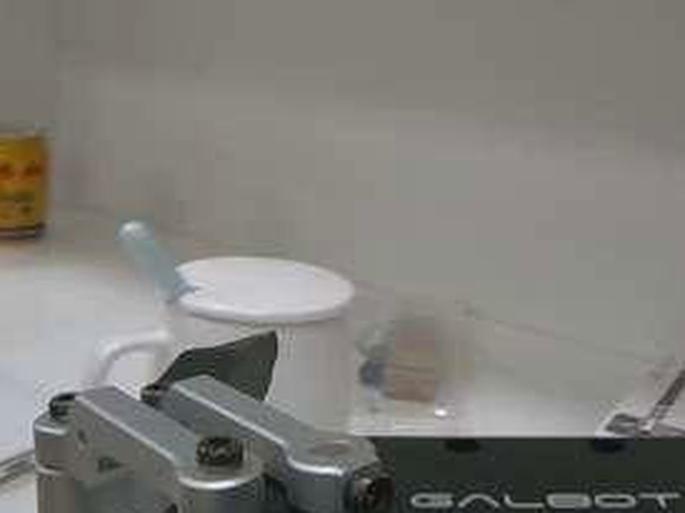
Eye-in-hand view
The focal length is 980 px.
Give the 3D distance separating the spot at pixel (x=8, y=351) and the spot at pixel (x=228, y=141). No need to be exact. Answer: approximately 30 cm
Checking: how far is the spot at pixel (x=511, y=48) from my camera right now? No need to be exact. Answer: approximately 68 cm
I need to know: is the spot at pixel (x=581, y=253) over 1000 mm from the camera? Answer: no
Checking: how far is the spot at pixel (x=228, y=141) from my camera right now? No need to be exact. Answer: approximately 85 cm
